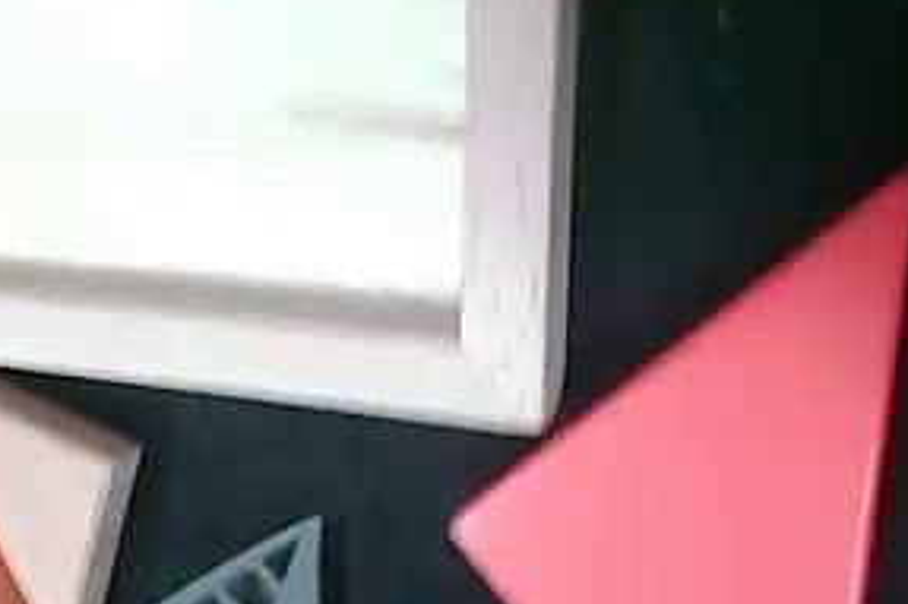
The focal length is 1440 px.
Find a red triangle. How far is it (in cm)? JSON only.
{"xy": [675, 545], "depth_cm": 16.8}
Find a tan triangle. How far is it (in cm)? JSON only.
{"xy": [49, 472], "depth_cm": 19.5}
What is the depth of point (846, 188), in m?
0.154
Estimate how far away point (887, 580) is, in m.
0.165
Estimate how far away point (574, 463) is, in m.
0.170
